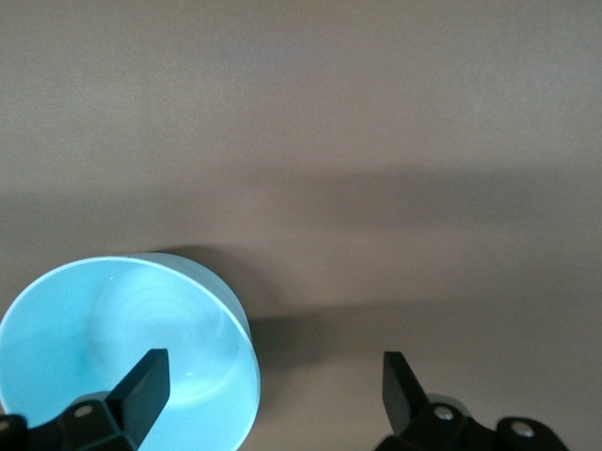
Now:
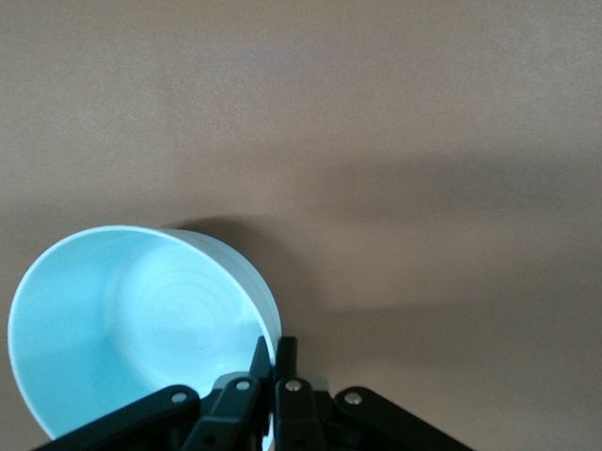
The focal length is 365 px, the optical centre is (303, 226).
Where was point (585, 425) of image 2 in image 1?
hidden
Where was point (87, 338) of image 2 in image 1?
[62, 351]
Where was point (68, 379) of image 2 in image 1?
[41, 390]
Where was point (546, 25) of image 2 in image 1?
[480, 101]
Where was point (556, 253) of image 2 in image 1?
[484, 289]
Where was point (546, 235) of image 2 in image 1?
[477, 274]
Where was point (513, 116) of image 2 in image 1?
[452, 172]
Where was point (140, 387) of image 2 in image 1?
hidden
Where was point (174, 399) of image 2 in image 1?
on the gripper
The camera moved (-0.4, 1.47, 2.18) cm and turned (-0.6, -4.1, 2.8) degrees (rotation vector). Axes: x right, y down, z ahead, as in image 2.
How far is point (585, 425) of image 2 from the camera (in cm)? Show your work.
Match in image 1: hidden, so can't triangulate
Depth ≈ 18.5 cm
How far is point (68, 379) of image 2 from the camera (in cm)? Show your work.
Match in image 1: (41, 390)
Lens distortion: small
With the camera's turn undone = (41, 390) rotated by (0.6, 4.1, -2.8) degrees = (87, 389)
Disparity in x = 87 - 68 = 19 px
Pixels from centre = 87 - 303 = -216 px
Depth = (focal length · move right - pixels from centre · move ahead) / disparity = (365 · (-0.4) - (-216) · 2.18) / 19 = (-146 - (-470.88)) / 19 = 324.88 / 19 = 17.1 cm
